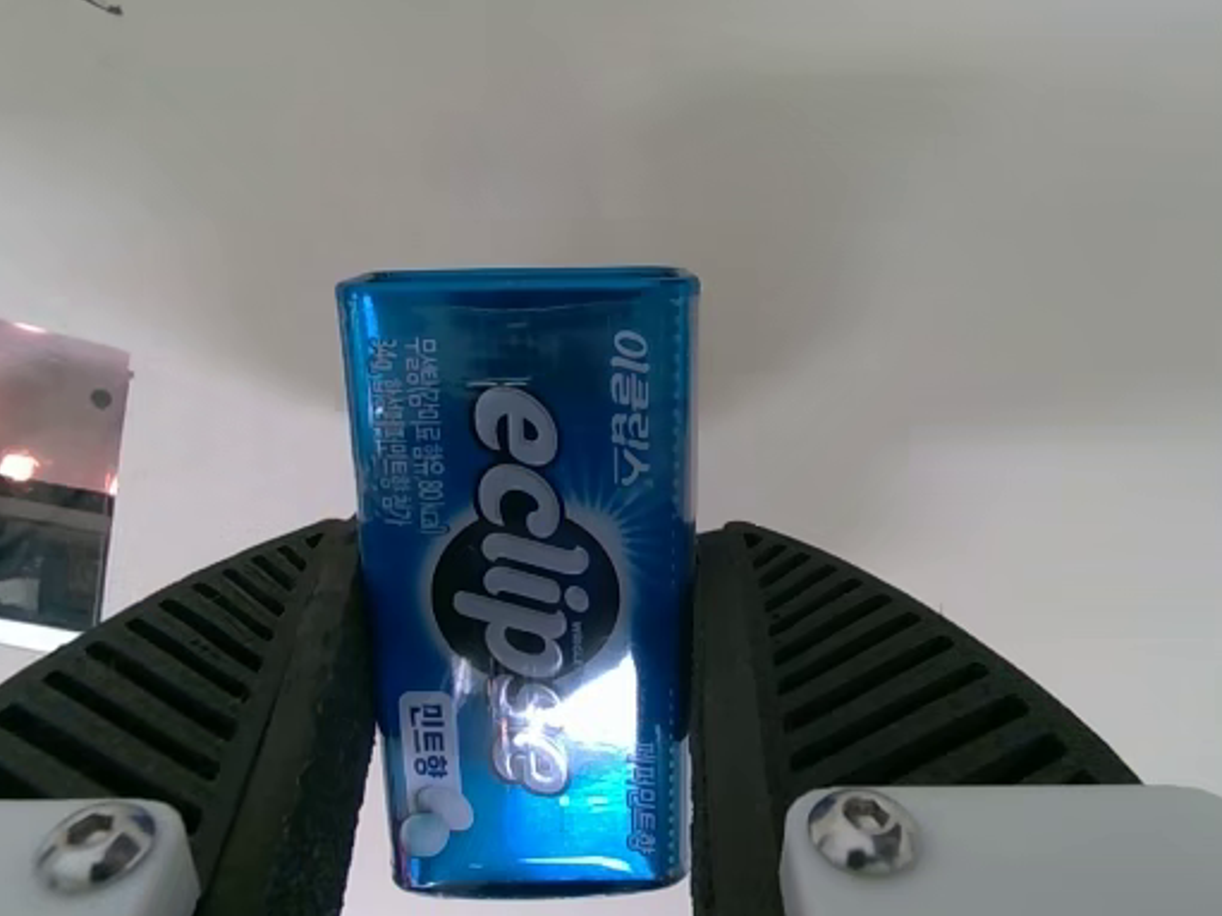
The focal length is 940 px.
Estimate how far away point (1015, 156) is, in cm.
16.1
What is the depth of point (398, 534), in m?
0.103
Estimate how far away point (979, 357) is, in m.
0.169
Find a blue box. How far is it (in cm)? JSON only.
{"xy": [520, 398], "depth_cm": 9.9}
